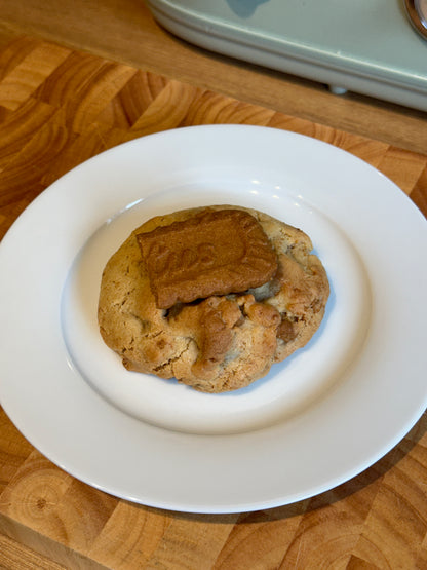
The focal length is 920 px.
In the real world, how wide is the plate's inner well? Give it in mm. ~116 mm
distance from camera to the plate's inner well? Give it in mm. ~341 mm
